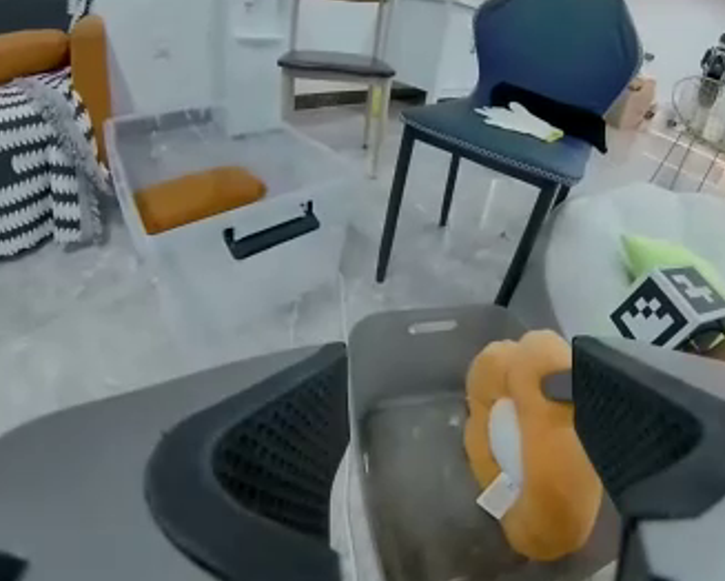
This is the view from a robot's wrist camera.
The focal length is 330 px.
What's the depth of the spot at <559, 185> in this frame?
0.464 meters

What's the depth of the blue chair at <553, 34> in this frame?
0.553 meters

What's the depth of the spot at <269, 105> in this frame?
1.400 meters

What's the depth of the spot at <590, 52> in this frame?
0.517 meters

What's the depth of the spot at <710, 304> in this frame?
0.178 meters

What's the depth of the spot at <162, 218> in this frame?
0.804 meters

